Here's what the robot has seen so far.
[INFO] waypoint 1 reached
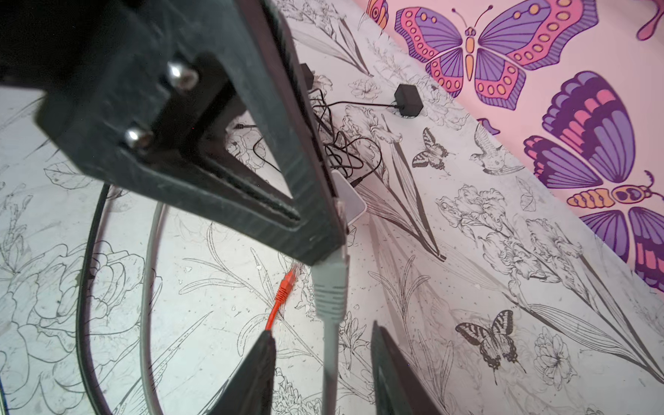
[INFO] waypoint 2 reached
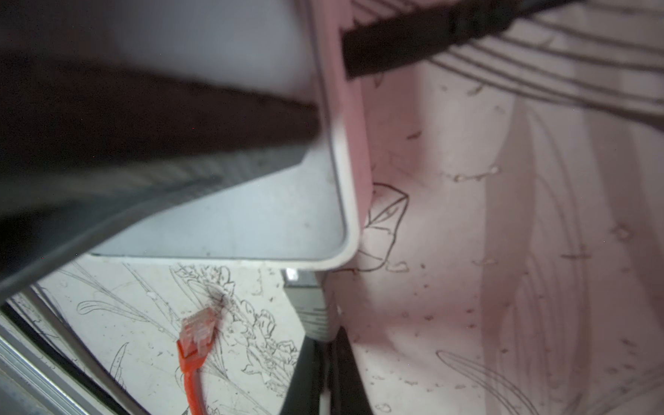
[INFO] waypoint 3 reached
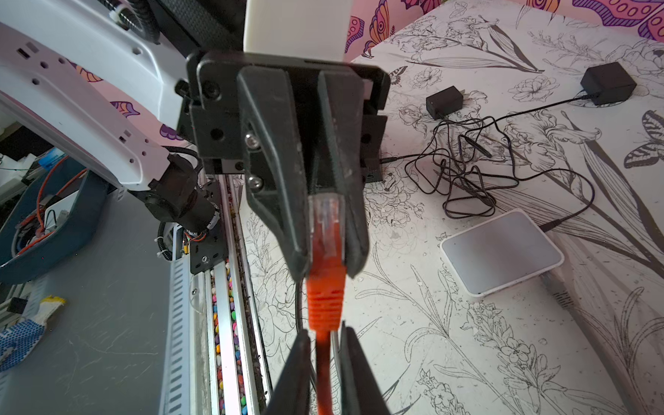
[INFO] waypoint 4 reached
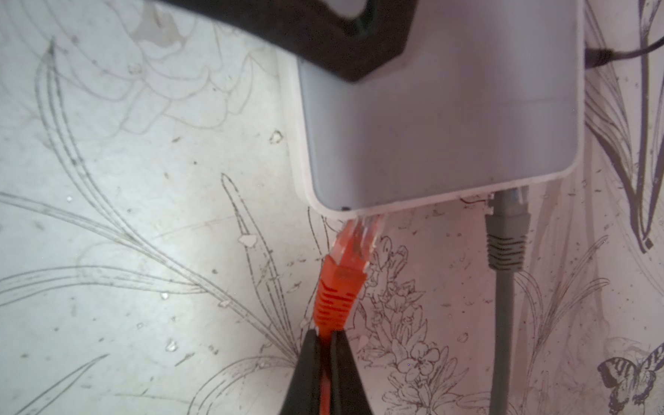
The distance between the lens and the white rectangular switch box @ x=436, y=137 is 7.9cm.
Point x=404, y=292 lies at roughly 12.0cm from the camera.
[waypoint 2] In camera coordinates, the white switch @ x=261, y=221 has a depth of 5.7cm.
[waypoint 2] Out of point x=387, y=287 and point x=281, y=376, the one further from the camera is point x=281, y=376.
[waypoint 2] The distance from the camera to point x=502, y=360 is 8.5cm.
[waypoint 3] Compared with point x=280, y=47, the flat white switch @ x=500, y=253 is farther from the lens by 17.3cm.
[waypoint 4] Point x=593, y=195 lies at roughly 14.5cm from the camera.
